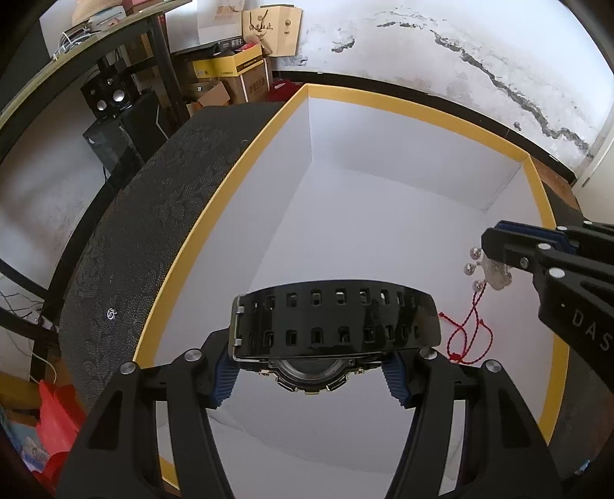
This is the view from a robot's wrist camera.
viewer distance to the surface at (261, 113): 35.1 centimetres.
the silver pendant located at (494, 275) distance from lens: 11.3 centimetres.
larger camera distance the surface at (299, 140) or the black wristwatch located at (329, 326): The surface at (299, 140).
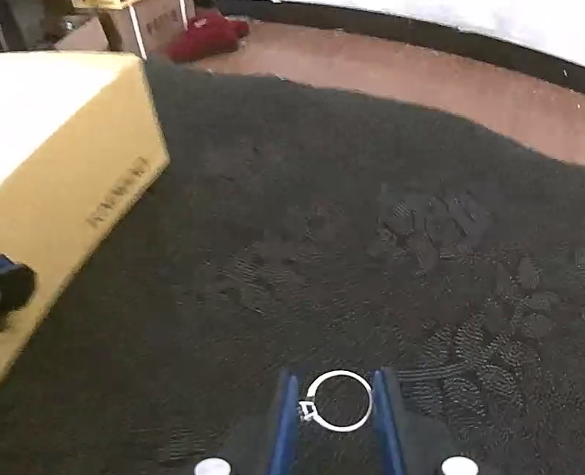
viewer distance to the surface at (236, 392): 25.2 centimetres.
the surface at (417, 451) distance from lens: 8.2 centimetres.
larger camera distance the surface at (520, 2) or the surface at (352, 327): The surface at (520, 2).
